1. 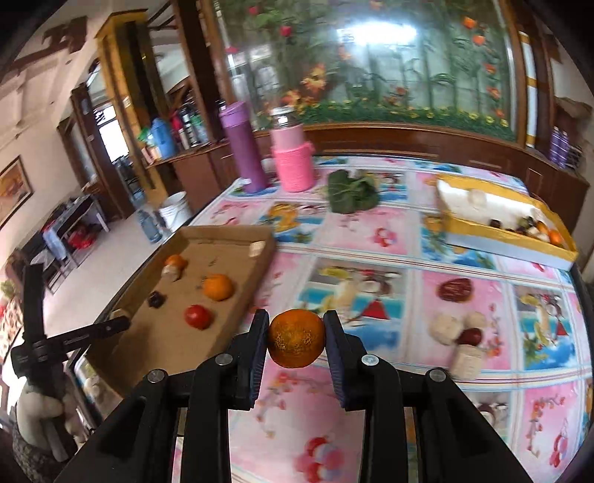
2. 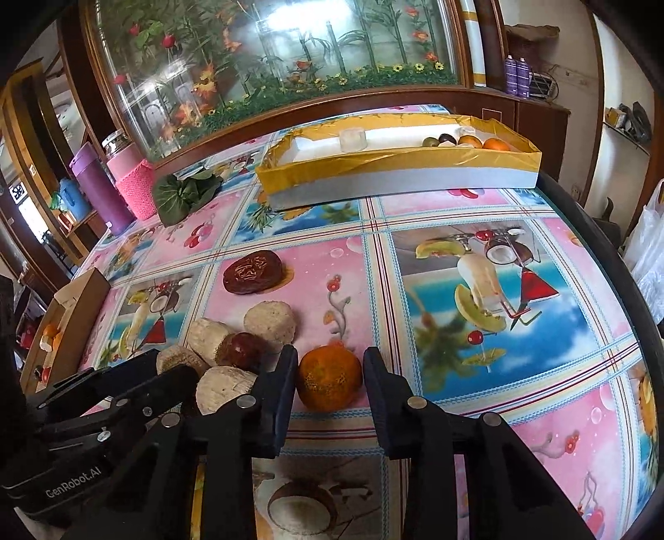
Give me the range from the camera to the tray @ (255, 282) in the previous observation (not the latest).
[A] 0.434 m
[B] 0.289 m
B
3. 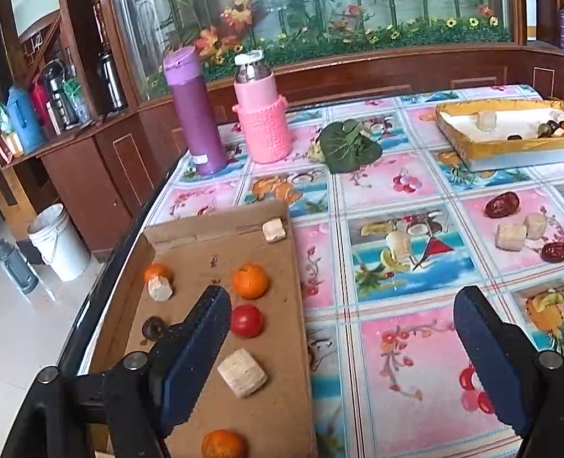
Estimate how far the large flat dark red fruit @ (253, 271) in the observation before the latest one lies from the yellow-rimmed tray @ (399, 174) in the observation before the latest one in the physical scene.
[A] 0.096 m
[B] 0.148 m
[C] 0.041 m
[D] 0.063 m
B
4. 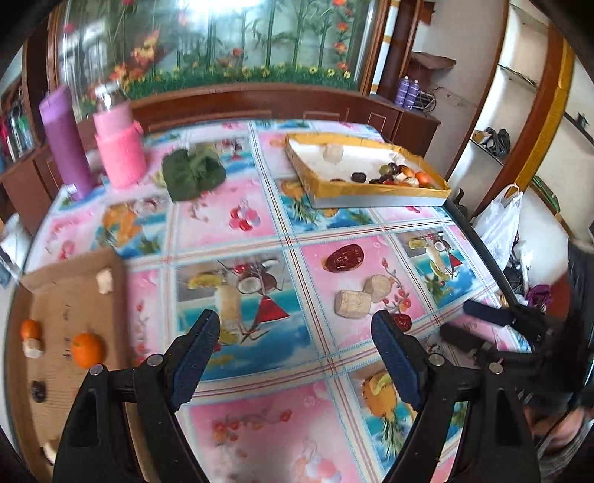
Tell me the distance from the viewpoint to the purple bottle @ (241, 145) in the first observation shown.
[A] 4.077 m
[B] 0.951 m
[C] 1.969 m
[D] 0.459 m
D
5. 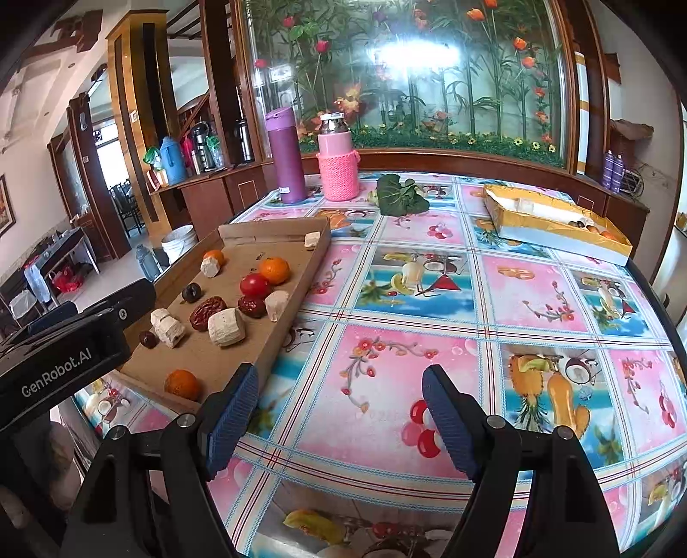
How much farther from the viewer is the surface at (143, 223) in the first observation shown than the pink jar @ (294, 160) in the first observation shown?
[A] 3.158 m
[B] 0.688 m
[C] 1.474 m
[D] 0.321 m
C
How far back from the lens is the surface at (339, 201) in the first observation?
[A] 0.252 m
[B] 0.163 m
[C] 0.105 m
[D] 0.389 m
D
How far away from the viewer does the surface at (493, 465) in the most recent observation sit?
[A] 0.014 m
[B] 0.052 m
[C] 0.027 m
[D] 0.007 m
B
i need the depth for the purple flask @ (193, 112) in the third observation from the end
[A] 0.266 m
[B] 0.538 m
B
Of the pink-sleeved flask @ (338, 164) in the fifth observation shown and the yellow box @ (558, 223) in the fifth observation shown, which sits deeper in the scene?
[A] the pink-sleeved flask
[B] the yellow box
A
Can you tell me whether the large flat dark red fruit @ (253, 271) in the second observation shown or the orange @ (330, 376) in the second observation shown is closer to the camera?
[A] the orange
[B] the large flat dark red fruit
A
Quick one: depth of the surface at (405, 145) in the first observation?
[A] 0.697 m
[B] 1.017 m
B
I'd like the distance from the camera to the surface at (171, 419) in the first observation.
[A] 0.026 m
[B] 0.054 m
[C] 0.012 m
B
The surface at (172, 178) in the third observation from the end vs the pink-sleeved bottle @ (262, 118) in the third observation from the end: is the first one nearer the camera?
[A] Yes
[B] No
B
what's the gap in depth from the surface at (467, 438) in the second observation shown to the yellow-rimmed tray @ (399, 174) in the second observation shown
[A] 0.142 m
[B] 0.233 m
A
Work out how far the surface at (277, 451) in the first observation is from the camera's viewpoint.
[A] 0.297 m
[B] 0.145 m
B
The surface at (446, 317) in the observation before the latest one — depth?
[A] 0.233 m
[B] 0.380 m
A
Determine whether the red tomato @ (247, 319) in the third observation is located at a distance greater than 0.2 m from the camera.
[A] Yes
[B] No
A
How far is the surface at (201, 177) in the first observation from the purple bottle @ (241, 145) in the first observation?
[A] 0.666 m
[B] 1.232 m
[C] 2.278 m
B
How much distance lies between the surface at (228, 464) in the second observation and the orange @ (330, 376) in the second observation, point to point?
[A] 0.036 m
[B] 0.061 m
B
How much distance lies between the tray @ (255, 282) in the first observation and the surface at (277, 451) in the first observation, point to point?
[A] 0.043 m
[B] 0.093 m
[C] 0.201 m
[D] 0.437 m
C
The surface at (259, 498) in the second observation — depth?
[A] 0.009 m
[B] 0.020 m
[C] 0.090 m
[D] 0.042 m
C
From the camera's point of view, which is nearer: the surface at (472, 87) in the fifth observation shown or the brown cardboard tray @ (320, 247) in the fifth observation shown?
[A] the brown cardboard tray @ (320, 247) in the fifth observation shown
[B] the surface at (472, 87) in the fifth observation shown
A
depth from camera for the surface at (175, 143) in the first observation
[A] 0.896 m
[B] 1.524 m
B
